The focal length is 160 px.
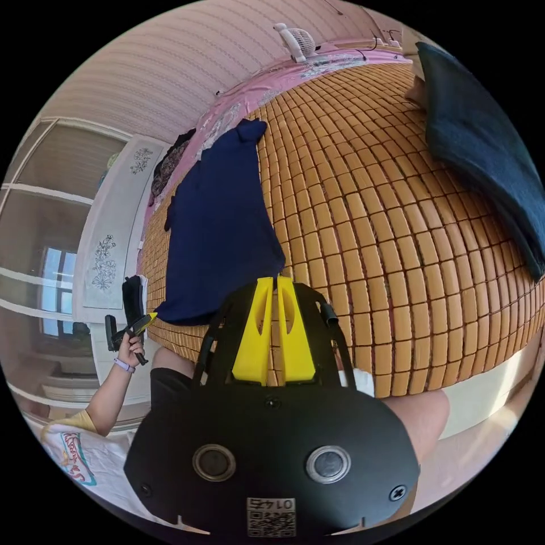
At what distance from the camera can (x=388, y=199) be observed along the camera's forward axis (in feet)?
0.466

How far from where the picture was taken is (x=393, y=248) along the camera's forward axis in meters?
0.138

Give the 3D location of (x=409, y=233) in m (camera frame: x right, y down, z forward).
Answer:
(0.144, -0.047, 0.128)

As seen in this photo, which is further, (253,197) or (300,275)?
(253,197)

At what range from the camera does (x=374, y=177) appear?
0.494 feet

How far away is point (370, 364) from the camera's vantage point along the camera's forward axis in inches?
5.38

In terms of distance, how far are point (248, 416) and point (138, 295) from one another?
82.6 centimetres

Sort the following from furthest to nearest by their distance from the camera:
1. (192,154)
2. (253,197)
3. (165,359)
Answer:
(192,154) → (165,359) → (253,197)

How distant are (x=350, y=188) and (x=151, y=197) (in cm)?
134.0

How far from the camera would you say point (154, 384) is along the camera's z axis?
1.092ft

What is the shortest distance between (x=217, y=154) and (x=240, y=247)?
35.1cm

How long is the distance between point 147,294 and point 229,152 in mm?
694

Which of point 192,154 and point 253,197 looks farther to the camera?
point 192,154

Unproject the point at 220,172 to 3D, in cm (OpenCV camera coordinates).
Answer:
(-13.7, -26.8, 34.2)

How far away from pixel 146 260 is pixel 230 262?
76.2 centimetres

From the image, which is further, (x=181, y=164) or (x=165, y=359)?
(x=181, y=164)

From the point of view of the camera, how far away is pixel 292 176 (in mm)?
223

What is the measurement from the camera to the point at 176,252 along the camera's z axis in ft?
1.351

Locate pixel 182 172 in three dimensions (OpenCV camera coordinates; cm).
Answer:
(-44.2, -50.7, 59.5)

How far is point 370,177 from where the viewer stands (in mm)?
154

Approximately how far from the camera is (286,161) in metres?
0.237

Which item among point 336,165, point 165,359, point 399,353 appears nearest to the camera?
point 399,353

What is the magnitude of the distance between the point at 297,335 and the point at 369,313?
0.116 meters
